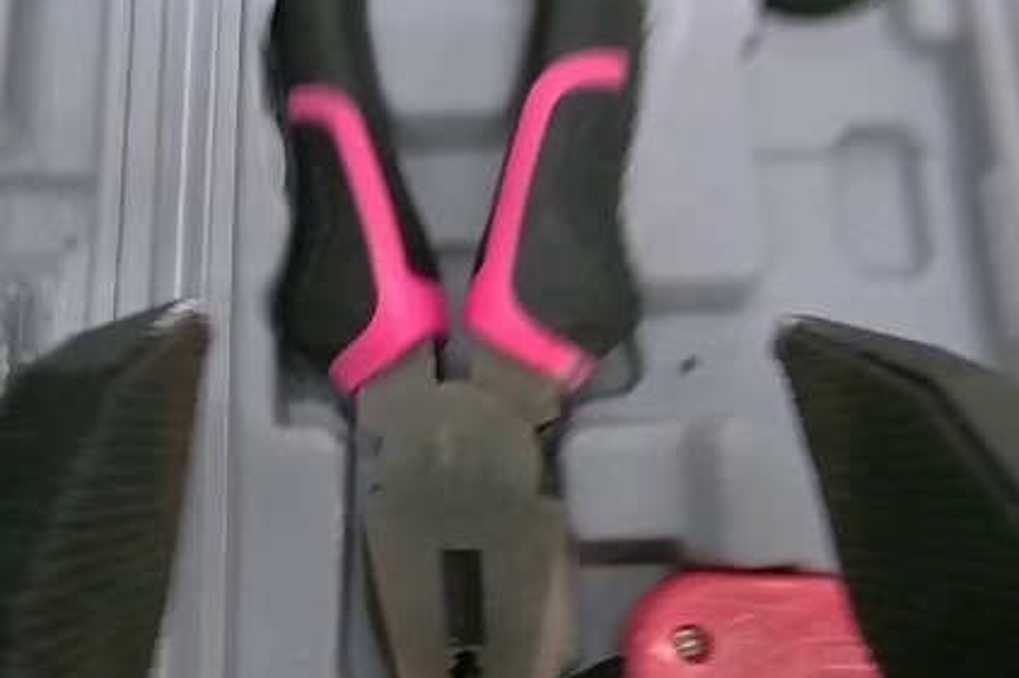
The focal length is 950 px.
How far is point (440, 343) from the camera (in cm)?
12.8
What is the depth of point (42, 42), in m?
0.142
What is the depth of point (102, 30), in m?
0.141
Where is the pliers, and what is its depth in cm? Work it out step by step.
Position in the image: (464, 527)
Opposite edges: (286, 272), (631, 272)
Apparent size = 631 - 286 = 345 px
True size ≈ 4.6 cm
Distance = focal length * true size / apparent size = 950 * 4.6 / 345 = 12.7 cm
